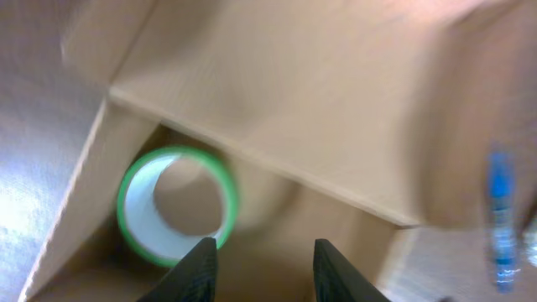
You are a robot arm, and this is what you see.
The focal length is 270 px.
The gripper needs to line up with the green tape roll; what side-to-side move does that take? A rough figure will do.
Left: 88 millimeters.
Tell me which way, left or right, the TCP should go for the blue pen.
Right.
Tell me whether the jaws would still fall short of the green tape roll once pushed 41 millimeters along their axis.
Yes.
